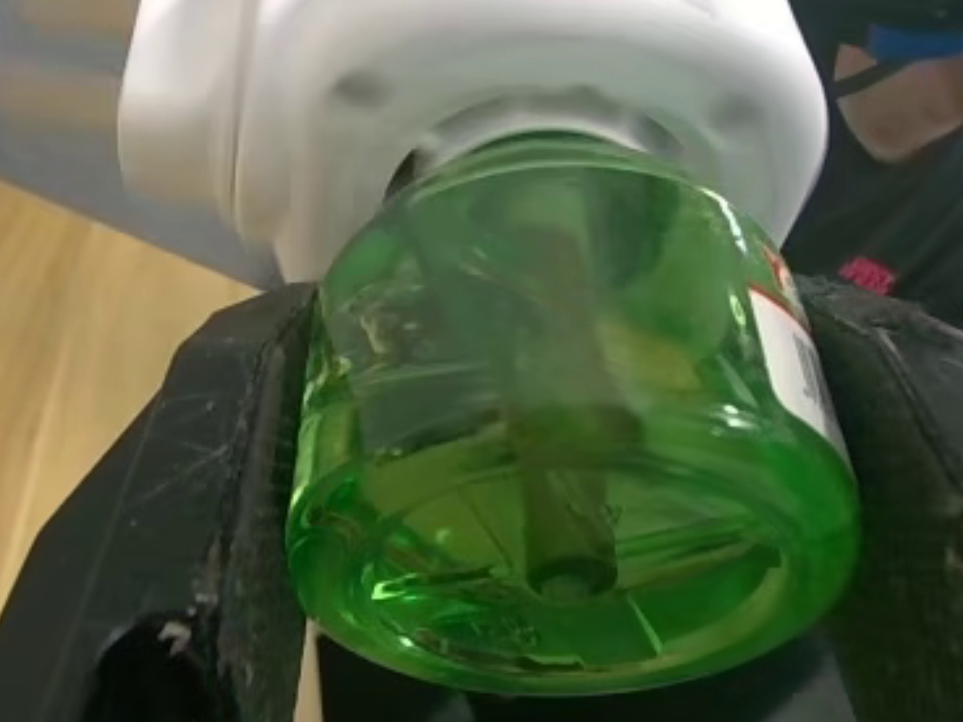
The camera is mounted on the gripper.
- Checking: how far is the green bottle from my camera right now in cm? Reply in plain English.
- The green bottle sits about 6.7 cm away.
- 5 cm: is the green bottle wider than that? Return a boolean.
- False
